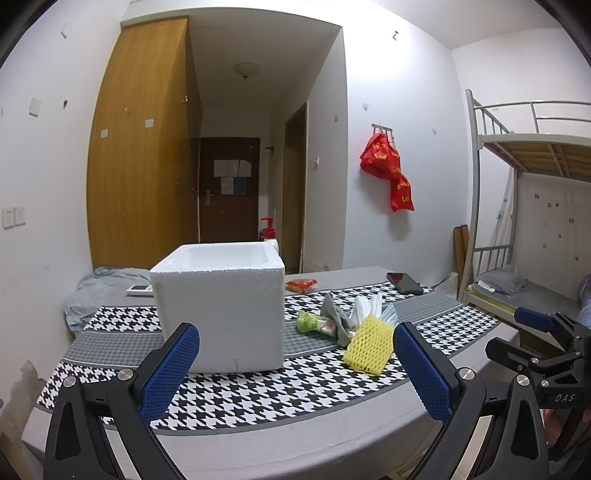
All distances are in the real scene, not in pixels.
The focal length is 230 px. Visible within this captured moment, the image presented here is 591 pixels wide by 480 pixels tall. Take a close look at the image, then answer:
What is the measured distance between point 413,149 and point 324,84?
3.215 feet

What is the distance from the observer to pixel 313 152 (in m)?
2.12

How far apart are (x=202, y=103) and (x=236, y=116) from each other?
0.68 m

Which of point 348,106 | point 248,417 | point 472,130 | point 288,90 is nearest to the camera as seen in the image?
point 248,417

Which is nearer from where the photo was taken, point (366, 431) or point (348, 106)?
point (366, 431)

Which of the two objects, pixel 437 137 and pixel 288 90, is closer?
pixel 437 137

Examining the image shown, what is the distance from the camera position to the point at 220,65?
204.7cm

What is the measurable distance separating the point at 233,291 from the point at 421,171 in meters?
2.02

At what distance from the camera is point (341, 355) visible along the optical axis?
34.7 cm

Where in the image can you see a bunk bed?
(540, 299)

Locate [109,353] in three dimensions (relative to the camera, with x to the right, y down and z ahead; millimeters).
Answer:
(-329, 192, 278)

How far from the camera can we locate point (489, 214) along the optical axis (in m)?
1.81

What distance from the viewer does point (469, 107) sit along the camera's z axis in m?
1.07

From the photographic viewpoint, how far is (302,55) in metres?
1.93

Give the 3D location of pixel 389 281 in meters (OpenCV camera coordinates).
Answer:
(0.302, 0.131, 0.701)

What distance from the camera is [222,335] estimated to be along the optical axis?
0.28m

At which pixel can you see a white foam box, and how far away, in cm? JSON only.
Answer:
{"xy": [221, 306], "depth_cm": 27.3}

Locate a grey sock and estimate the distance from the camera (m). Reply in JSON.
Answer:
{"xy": [334, 318], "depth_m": 0.395}

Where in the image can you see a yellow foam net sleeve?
(370, 350)

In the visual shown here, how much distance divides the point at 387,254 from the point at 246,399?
1.74 metres

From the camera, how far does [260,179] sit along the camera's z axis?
3.98 m
